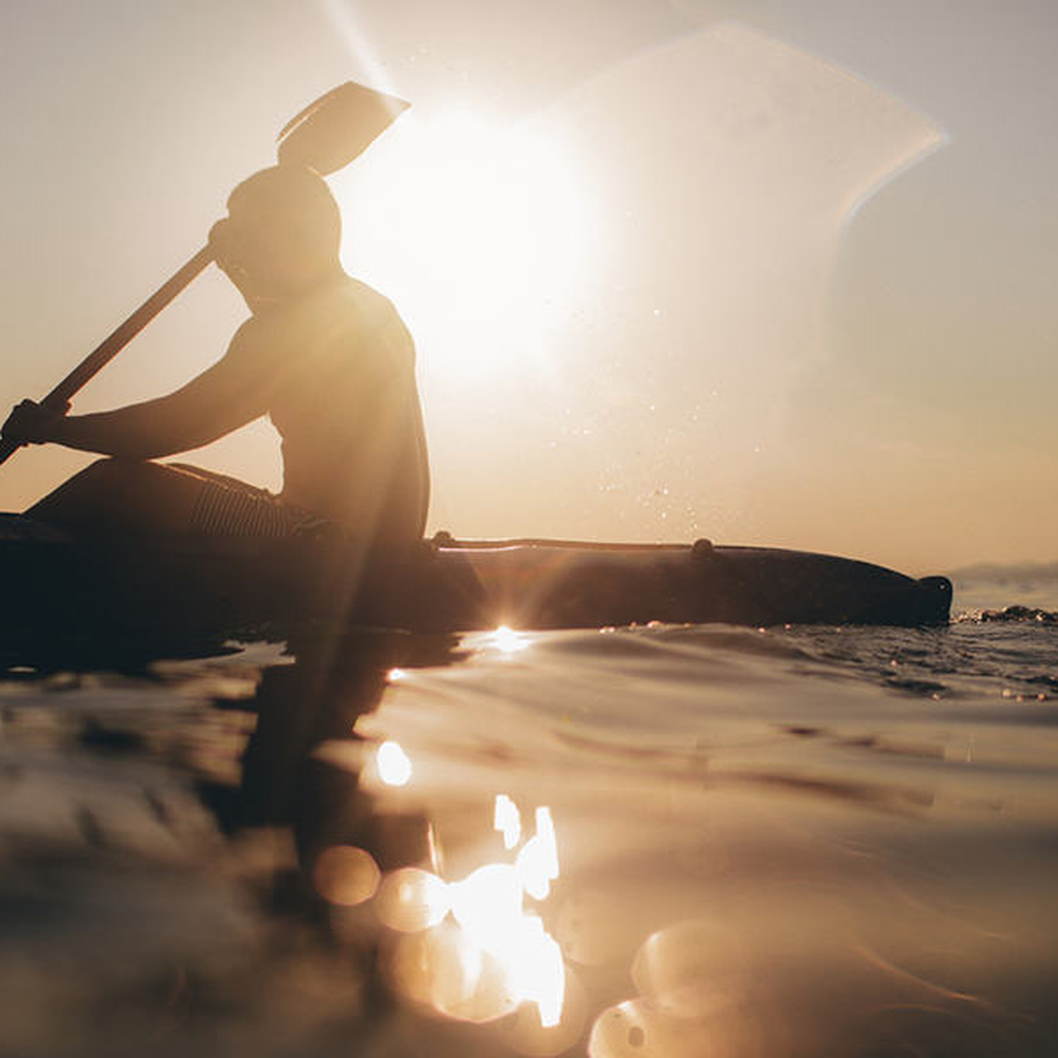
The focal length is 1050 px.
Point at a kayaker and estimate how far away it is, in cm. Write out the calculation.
Pixel: (272, 374)
Endpoints: (89, 529), (378, 293)
Span in pixels = √((378 − 89)² + (529 − 293)²) = 373 px
Actual span ≈ 70.9 cm
Distance from the camera = focal length × actual span ÷ span in pixels = 1050 × 70.9 ÷ 373 = 199.6 cm
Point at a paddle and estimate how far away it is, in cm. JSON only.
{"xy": [295, 145], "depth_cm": 252.3}
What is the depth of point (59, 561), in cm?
164.8
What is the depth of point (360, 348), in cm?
199.1
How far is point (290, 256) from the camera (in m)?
2.034
